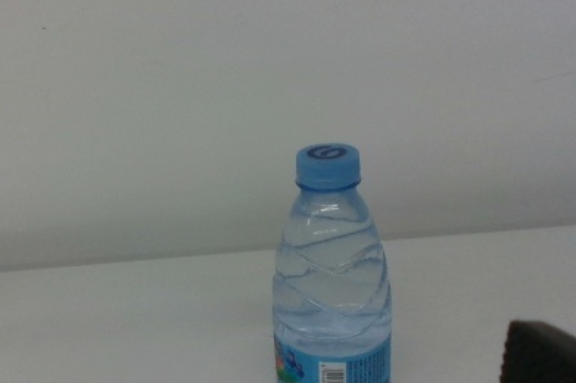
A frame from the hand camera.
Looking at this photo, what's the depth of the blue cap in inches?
12.3

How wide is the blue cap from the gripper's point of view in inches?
1.1

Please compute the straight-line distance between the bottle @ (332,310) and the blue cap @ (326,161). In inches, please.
3.0

